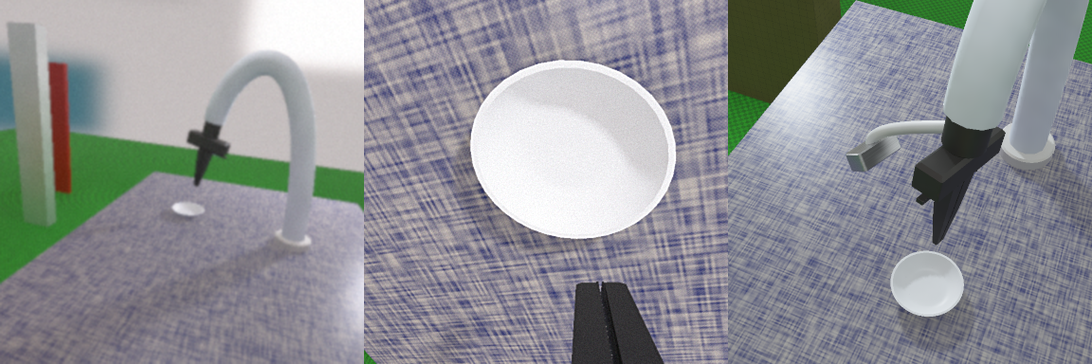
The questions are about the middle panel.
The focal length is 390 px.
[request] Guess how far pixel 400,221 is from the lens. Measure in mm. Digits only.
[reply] 251
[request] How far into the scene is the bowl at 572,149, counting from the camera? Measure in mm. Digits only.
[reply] 196
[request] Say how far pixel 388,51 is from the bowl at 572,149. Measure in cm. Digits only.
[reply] 10.1
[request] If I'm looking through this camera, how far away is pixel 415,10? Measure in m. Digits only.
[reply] 0.173
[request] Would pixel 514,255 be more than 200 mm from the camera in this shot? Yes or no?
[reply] Yes.
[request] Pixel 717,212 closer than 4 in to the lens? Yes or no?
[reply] No.
